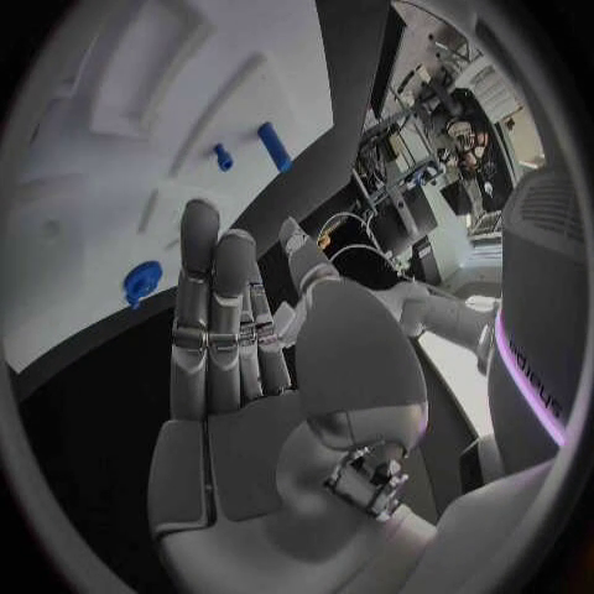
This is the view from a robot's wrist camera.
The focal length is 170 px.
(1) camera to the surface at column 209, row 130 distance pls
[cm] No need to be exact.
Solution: Roughly 10 centimeters from the viewpoint.
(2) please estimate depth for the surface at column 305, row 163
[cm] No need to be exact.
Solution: Roughly 27 centimeters.
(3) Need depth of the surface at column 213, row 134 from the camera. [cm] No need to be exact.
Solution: Close to 11 centimeters.
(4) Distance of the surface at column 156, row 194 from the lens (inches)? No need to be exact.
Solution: About 5 inches.
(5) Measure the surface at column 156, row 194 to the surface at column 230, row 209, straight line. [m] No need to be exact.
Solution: Around 0.15 meters, point to point.
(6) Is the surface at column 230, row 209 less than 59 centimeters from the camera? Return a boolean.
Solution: true
